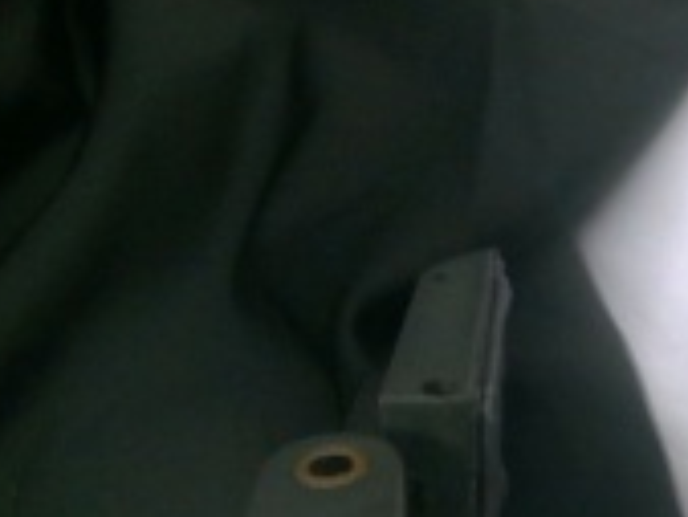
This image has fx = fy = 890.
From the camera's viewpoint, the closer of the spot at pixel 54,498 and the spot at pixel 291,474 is the spot at pixel 291,474.
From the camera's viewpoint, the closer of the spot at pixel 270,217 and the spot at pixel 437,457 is the spot at pixel 437,457.
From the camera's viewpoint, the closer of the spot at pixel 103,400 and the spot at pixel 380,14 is the spot at pixel 103,400.
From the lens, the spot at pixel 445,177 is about 16 centimeters away.
